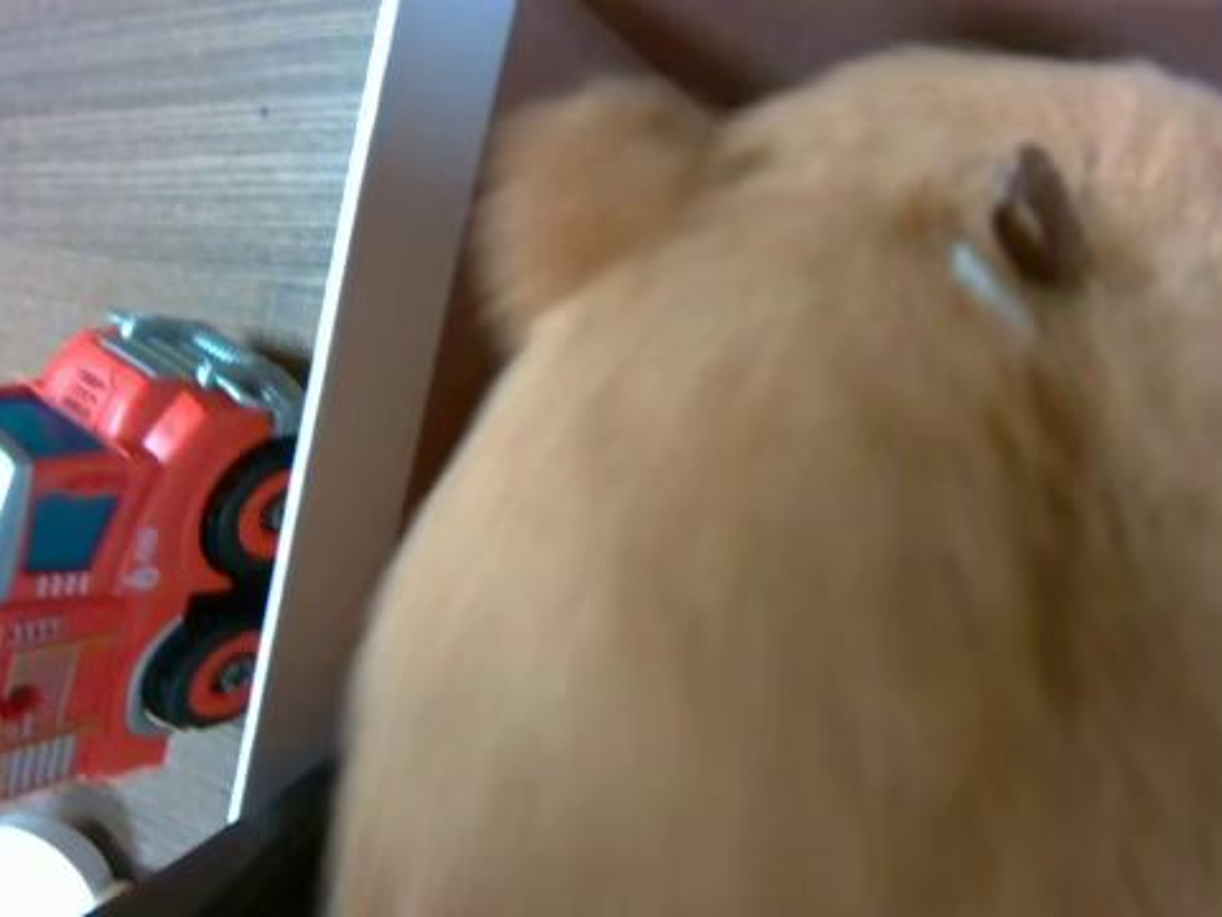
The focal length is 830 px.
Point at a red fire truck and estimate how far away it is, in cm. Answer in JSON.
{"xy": [103, 472], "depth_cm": 15.3}
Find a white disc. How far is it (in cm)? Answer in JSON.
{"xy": [24, 867], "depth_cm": 22.4}
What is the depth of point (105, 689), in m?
0.17
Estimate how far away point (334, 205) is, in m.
0.20
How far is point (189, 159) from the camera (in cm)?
21.7
